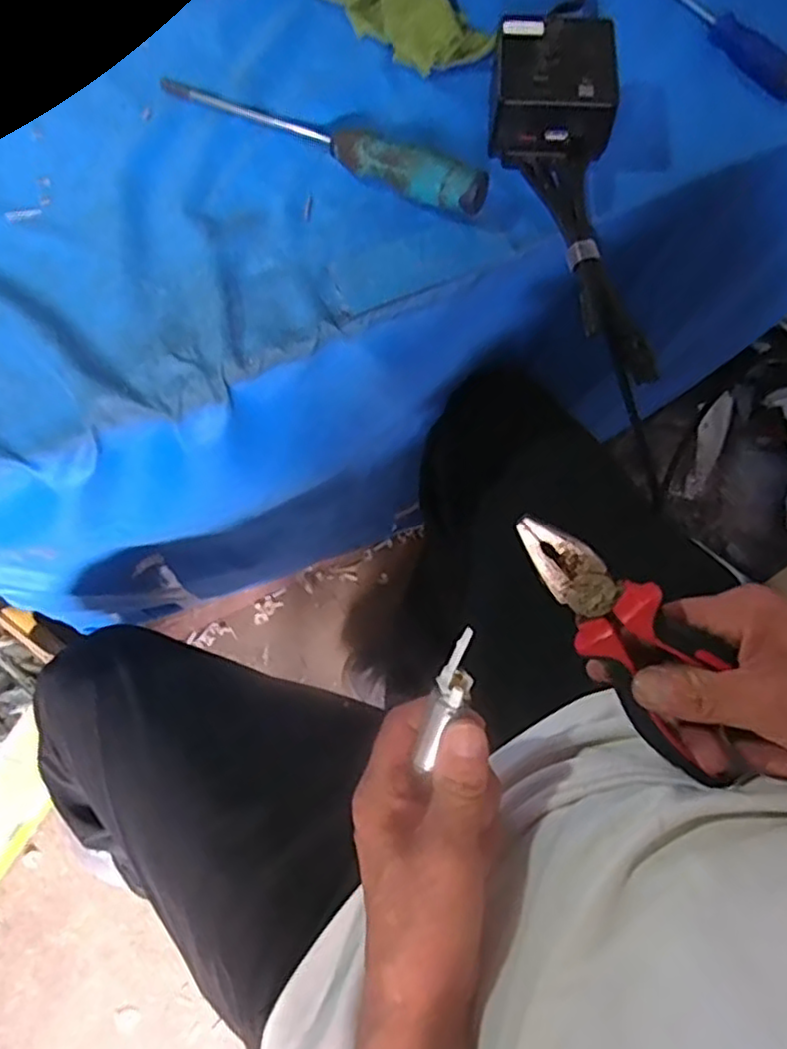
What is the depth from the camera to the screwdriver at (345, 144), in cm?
44.5
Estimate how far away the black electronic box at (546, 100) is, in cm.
44.3
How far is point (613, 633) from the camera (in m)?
0.293
